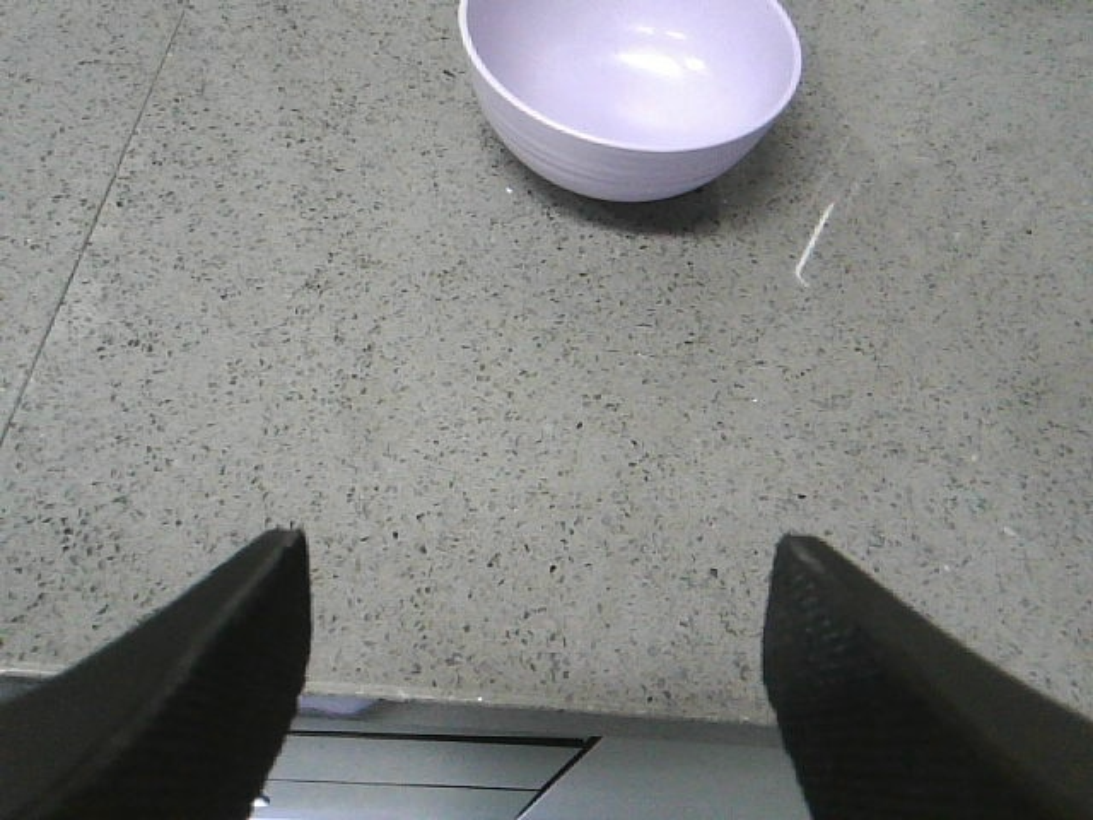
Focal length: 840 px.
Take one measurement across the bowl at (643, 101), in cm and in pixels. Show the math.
Real size ≈ 11.7 cm
Edge pixels: (479, 101), (791, 101)
Size in the image = 791 − 479 = 312 px
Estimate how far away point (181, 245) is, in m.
0.327
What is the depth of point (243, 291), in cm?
31.9
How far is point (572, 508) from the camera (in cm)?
28.7
